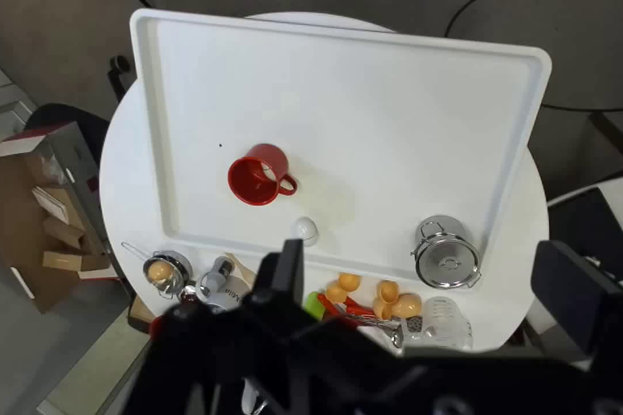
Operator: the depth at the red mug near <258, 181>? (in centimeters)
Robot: approx. 76.7 cm
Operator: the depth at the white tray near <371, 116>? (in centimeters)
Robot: approx. 69.3 cm
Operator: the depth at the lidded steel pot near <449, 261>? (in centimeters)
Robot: approx. 69.3 cm
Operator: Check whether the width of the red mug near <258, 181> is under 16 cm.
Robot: yes
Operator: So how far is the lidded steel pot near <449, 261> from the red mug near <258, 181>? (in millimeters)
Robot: approx. 361 mm
